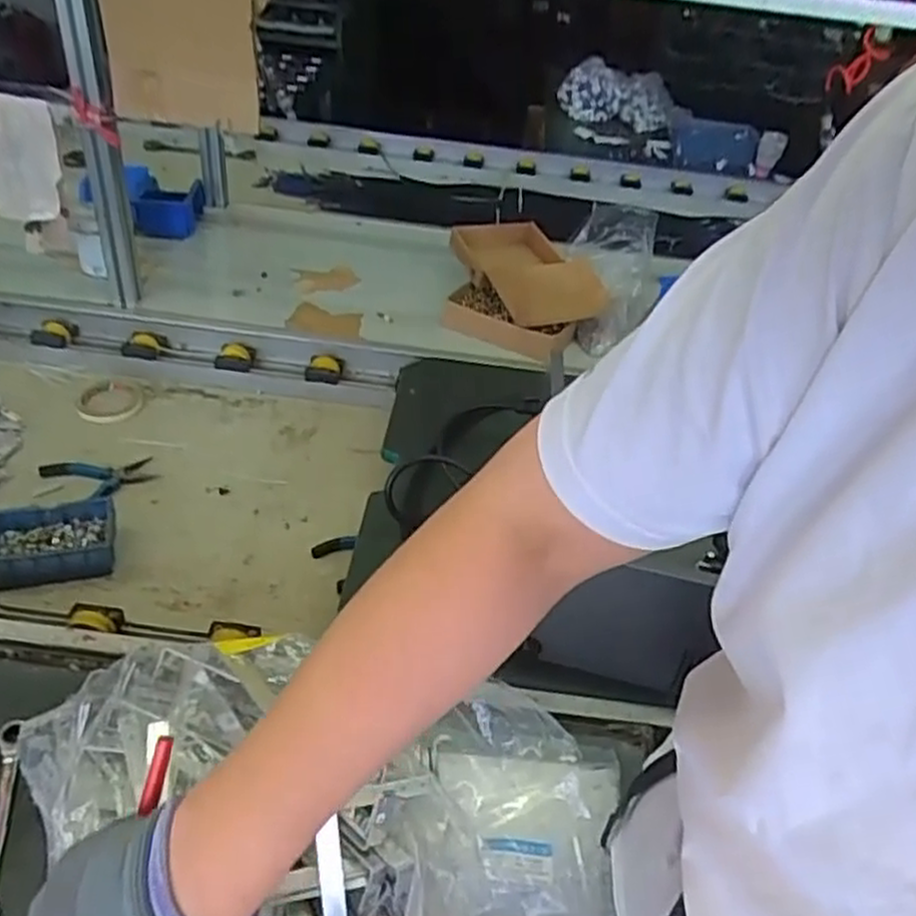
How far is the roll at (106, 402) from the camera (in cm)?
121.5
